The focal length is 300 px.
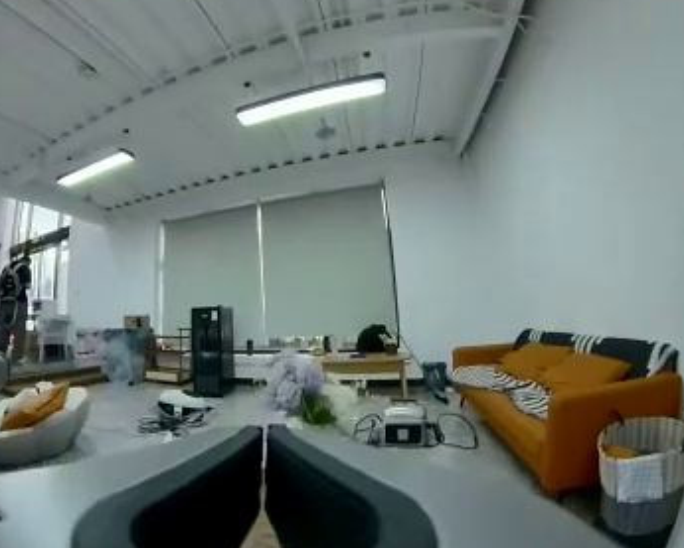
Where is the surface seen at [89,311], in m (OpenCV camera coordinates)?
(-4.288, 0.639, 3.936)

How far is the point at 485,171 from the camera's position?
300.5 centimetres

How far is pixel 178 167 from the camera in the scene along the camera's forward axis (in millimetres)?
3222

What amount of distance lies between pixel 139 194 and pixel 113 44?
2.800 m

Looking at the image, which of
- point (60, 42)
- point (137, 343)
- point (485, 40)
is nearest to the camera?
point (60, 42)

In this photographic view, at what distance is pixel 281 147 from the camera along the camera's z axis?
3.257 metres

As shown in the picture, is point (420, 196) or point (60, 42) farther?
point (420, 196)

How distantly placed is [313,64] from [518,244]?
2.218 m

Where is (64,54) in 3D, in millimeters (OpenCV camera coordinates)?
(-1853, -1637, 1255)

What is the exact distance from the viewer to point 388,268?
3.709 metres

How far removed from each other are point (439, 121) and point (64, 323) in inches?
229.05

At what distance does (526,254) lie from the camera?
7.776ft

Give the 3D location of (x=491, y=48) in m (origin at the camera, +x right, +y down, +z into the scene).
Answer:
(1.190, -1.658, 1.919)

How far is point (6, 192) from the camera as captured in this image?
7.384 ft

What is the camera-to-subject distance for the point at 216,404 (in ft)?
8.796

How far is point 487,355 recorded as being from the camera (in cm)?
242.3

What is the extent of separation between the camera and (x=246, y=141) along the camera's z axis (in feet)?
9.847

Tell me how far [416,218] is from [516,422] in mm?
2675

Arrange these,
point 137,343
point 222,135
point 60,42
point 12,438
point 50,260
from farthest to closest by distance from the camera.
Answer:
point 50,260, point 137,343, point 222,135, point 60,42, point 12,438

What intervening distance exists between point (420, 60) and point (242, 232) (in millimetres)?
2937

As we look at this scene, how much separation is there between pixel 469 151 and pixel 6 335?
637.1cm

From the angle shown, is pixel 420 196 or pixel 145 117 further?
pixel 420 196

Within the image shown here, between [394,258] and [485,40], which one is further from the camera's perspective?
[394,258]
